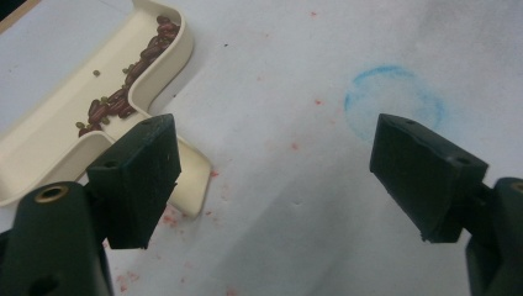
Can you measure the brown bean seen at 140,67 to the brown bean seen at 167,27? 3.7 centimetres
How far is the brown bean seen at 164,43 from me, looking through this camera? 19.6 centimetres
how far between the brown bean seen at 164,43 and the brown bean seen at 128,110 5.6 centimetres
